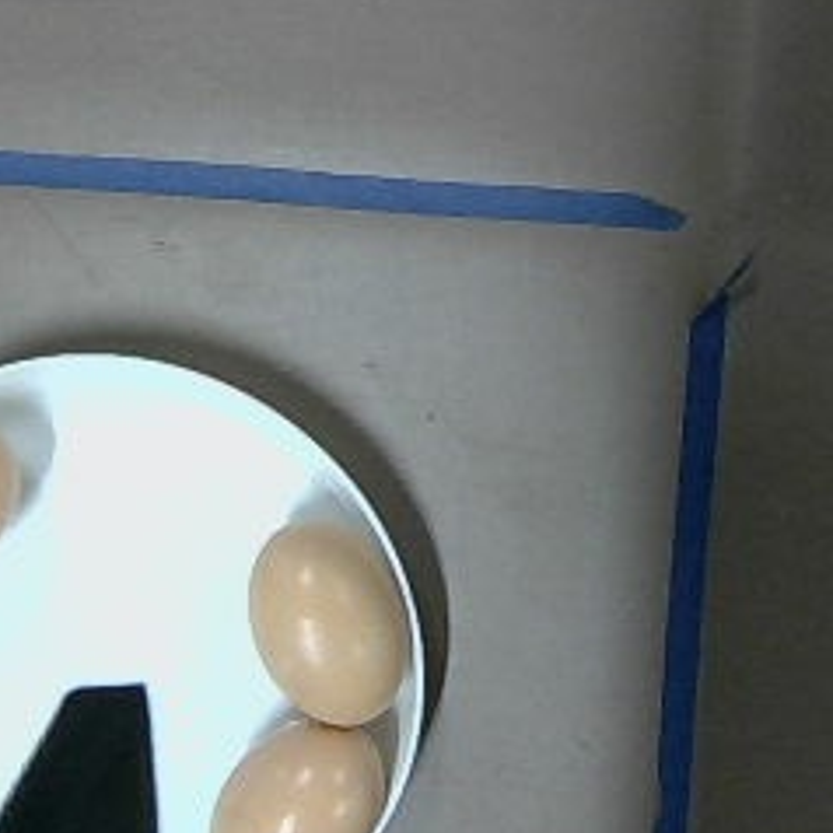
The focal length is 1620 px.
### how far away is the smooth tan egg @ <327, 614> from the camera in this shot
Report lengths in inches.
17.2 in

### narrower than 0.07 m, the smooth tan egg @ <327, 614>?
yes

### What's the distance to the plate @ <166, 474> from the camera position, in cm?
46.9 cm

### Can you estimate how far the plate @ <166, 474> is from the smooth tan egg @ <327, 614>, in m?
0.068 m

